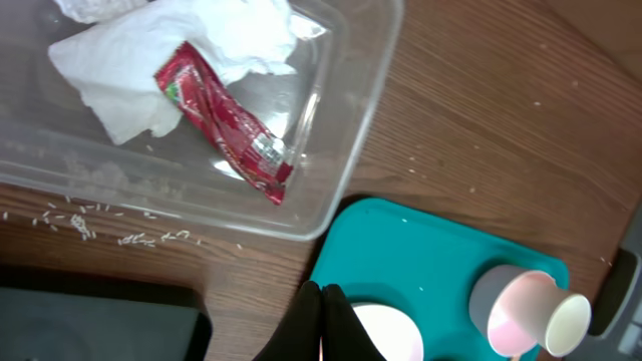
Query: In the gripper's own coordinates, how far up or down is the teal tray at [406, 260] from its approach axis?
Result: down: 18.9 centimetres
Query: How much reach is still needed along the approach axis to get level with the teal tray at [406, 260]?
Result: 24.5 centimetres
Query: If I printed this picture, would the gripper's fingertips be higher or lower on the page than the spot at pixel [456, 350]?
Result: higher
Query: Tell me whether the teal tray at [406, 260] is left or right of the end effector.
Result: right
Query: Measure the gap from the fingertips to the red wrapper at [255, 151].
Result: 20.0 centimetres
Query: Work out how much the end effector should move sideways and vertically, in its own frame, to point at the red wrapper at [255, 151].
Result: left: 5.7 centimetres and down: 2.7 centimetres
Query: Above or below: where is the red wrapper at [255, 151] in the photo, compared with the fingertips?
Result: above
